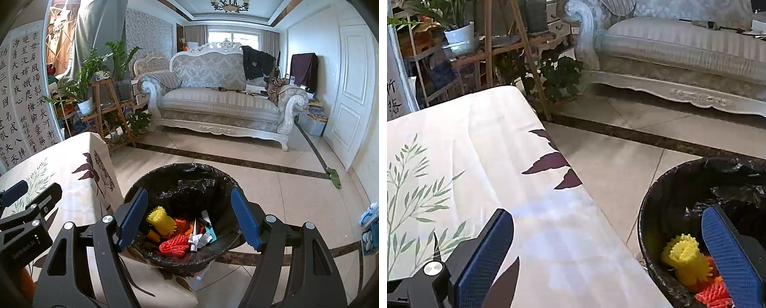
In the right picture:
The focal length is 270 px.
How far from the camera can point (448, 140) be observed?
354mm

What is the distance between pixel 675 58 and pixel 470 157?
1.330m

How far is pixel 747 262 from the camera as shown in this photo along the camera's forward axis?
69 millimetres

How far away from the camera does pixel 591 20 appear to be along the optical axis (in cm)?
147.2

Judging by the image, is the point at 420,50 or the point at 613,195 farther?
the point at 420,50

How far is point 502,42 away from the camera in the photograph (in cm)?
122.5

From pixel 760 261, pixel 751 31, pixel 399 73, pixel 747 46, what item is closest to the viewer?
pixel 760 261

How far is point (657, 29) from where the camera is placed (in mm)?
1367

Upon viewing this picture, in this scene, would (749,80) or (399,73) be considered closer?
(399,73)

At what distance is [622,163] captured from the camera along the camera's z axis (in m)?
1.243

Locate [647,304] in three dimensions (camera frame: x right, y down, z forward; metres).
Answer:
(0.048, 0.109, 0.168)

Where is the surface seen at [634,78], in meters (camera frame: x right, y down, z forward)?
(0.347, -0.457, 1.564)

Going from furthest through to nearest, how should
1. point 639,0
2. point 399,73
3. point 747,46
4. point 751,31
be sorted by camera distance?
point 639,0, point 751,31, point 747,46, point 399,73

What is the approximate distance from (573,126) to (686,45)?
77.3 cm

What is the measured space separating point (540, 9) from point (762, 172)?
4.183ft

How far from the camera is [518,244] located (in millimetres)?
219

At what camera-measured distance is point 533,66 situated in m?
1.343

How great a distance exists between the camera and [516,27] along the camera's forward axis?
124.5 cm

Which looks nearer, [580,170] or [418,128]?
[418,128]

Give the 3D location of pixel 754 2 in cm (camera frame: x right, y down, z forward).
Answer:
(124.1, -107.2, 138.4)

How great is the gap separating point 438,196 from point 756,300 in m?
0.293

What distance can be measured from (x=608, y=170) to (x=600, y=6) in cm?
96.5

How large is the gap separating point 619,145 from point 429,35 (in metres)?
1.193
